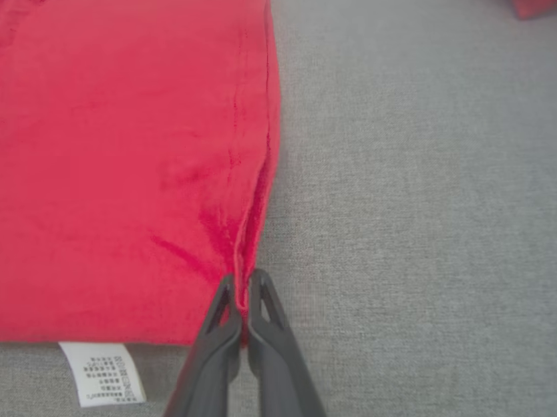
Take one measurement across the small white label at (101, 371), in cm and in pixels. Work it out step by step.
Actual size ≈ 2.3 cm
Edges: (75, 381), (132, 361)
Apparent size = √((132 - 75)² + (381 - 361)²) = 60 px
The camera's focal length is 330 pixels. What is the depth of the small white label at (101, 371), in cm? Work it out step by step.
Depth = focal length · actual size / apparent size = 330 · 2.3 / 60 = 12.6 cm
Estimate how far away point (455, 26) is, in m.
0.186
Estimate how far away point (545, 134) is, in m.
0.148
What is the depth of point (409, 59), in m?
0.179
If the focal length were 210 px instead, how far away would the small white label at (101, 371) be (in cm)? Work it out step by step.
Depth = focal length · actual size / apparent size = 210 · 2.3 / 60 = 8.0 cm
